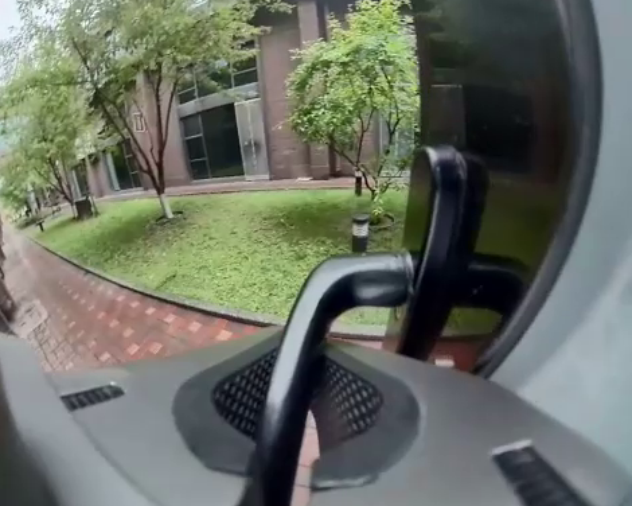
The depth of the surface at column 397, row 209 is three hundred eighteen centimetres.
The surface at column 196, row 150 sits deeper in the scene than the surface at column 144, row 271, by three hundred ninety-three centimetres.
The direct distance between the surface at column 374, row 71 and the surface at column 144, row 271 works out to three hundred thirty-three centimetres.
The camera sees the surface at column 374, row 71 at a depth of one hundred thirty-two centimetres.
